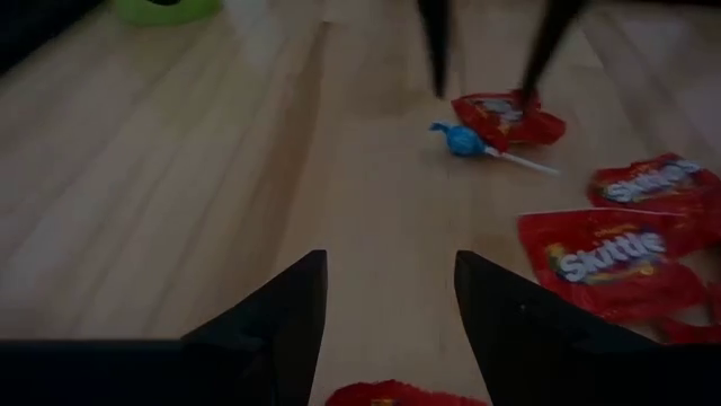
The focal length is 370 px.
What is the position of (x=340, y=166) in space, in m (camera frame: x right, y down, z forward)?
(-0.015, -0.027, 0.247)

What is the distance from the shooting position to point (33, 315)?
0.177m

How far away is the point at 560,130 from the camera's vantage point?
0.253 metres

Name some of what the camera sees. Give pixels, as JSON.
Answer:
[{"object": "red packet", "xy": [389, 395]}]

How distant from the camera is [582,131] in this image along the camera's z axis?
0.277m

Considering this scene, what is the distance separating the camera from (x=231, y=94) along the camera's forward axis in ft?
0.972

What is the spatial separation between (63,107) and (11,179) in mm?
77

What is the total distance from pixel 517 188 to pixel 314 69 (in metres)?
0.200

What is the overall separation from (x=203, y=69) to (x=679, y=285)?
1.194ft

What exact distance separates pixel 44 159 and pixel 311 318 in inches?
10.46

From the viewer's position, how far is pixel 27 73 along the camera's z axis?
1.008ft

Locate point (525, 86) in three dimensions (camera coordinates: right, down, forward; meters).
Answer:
(0.092, -0.068, 0.206)

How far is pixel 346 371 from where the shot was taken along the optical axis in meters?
0.165

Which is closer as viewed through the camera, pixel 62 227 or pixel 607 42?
pixel 62 227

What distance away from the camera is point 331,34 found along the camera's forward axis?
363 mm

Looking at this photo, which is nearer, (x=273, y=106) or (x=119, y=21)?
(x=273, y=106)

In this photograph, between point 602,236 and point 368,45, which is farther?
point 368,45

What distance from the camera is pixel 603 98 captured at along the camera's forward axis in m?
0.307
